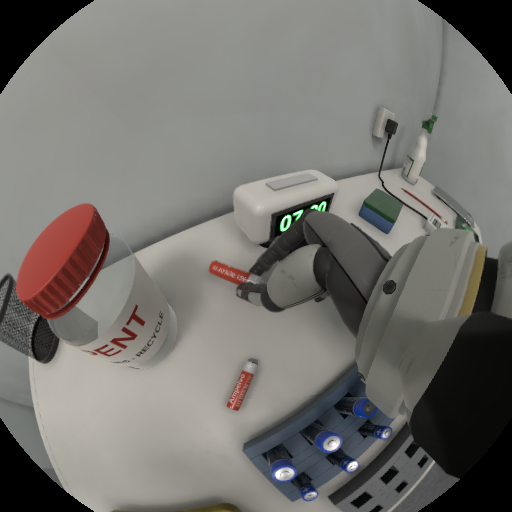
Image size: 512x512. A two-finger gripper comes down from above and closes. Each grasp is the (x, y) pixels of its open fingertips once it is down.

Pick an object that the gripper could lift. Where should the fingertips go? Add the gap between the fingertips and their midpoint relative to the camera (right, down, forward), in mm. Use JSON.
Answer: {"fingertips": [[224, 377], [261, 392]], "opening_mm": 33, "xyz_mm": [-11, 105, 122]}

